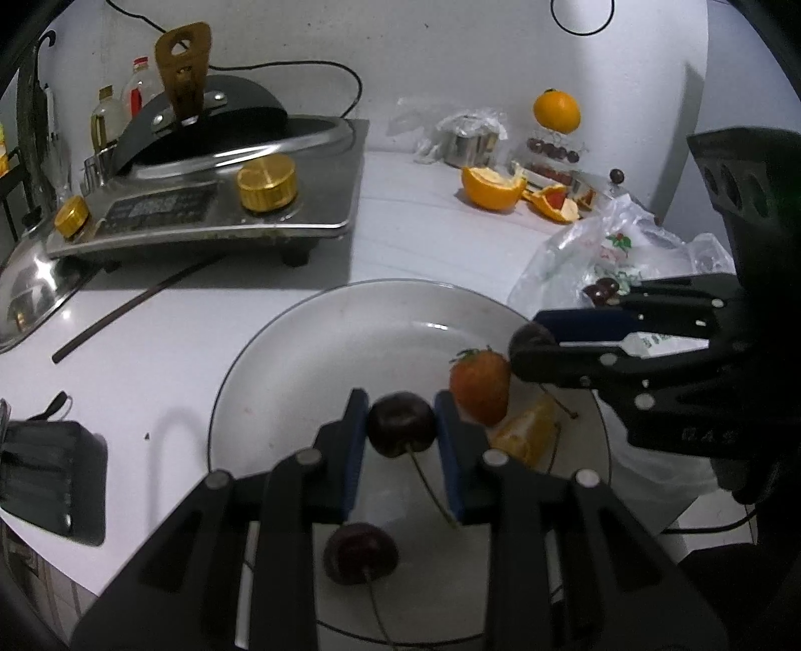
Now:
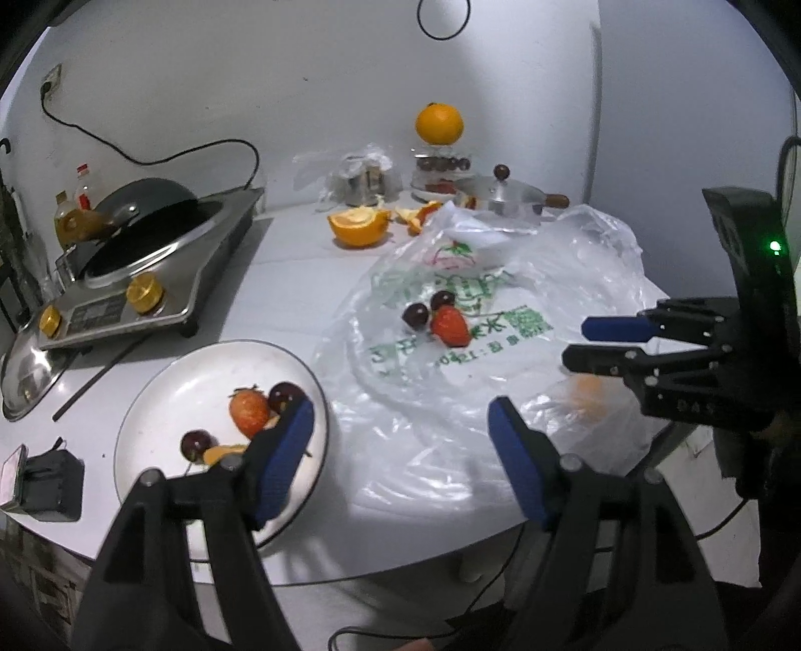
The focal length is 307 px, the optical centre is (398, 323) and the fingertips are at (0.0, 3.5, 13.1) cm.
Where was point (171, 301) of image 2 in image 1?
[312, 206]
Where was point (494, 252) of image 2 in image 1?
[638, 252]
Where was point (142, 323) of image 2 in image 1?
[255, 229]
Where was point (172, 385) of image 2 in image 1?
[300, 334]
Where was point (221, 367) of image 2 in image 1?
[388, 317]
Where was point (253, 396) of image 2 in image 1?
[501, 363]
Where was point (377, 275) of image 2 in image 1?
[555, 248]
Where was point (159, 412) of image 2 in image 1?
[277, 378]
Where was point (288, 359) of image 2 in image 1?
[511, 319]
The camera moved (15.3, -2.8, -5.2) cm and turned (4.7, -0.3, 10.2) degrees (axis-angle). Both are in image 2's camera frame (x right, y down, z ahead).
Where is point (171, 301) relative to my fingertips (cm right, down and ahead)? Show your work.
Match in image 1: (312, 206)
Lens distortion: too large to triangulate
Estimated depth ~ 23.6 cm
Right of the camera ~ -21.8 cm
Down from the camera ~ -2.1 cm
Offset = (right, down, depth) - fingertips = (-21.8, -2.1, 23.6) - (0.0, 3.5, 13.1) = (-21.8, -5.6, 10.5) cm
Would closing now pinch that exact spot? no
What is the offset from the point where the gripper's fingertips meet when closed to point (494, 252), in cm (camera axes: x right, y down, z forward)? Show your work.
Match in image 1: (638, 252)
Lens distortion: too large to triangulate
Estimated depth ~ 32.4 cm
Right of the camera ~ 10.7 cm
Down from the camera ~ -7.9 cm
Offset = (right, down, depth) - fingertips = (10.7, -7.9, 32.4) - (0.0, 3.5, 13.1) = (10.7, -11.4, 19.3) cm
Would closing now pinch that exact spot? no
